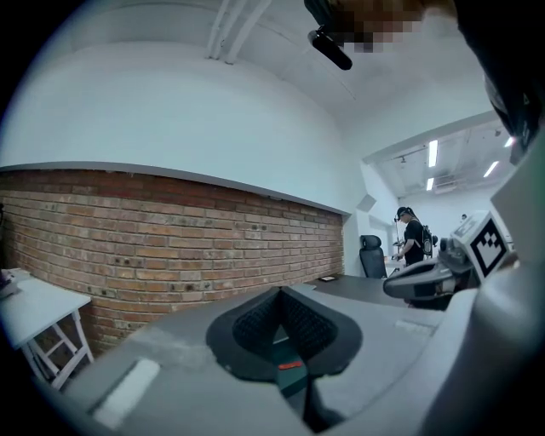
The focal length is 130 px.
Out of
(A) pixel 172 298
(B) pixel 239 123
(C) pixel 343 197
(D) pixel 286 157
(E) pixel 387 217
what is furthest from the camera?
(E) pixel 387 217

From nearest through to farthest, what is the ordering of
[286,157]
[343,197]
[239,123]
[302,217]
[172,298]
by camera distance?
[172,298] → [239,123] → [286,157] → [302,217] → [343,197]

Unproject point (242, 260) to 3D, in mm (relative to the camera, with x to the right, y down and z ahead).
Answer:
(-189, 246, 735)

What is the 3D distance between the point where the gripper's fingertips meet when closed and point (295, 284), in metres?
0.920

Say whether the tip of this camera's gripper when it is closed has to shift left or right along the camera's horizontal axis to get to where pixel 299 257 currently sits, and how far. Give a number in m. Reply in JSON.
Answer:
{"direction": "right", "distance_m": 0.191}

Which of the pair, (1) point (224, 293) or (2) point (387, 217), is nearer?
(1) point (224, 293)

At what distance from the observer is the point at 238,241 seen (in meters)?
0.743

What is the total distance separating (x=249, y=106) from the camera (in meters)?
0.771

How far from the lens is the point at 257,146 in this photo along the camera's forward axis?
2.471ft

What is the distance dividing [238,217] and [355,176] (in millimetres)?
1379

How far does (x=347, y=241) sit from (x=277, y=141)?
4.050 feet

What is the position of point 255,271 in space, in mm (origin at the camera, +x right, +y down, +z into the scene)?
(-118, 327, 765)

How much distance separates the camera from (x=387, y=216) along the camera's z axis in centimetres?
224.8

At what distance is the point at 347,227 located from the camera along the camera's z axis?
134.6cm

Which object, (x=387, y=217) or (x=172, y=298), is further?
(x=387, y=217)

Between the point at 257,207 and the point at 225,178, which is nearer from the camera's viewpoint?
the point at 225,178

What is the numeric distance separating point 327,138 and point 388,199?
279.3cm

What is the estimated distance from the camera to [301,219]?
1045 mm

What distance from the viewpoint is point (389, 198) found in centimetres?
279.6

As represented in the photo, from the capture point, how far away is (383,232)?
7.363 feet

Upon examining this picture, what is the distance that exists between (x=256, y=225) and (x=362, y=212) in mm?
1294

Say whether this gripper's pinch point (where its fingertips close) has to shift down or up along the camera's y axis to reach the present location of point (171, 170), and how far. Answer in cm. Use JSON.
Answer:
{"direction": "up", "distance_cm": 28.3}

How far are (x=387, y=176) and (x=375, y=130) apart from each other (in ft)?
9.269

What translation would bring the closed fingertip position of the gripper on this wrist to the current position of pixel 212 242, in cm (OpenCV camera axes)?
(-34.6, 7.5, 55.1)

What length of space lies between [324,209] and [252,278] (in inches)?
33.44

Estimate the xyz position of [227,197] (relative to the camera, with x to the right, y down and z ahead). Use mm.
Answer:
(-278, -132, 744)

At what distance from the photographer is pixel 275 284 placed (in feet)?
2.710
